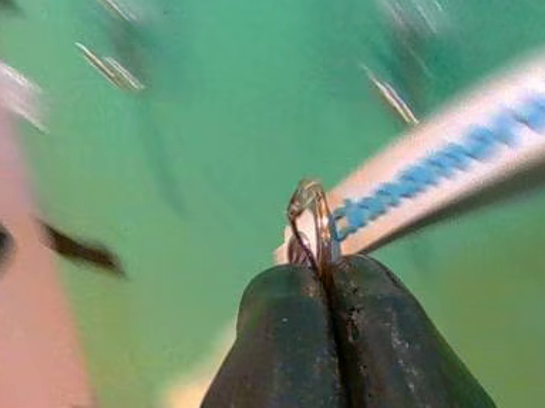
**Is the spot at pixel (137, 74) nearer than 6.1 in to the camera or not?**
Nope.

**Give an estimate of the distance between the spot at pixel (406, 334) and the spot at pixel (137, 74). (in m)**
0.189 m.

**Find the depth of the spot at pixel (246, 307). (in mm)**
77 mm.

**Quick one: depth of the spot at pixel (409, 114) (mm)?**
148 mm.

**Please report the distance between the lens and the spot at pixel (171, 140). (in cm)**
23.5 cm.

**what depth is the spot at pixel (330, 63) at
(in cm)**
17.0 cm.

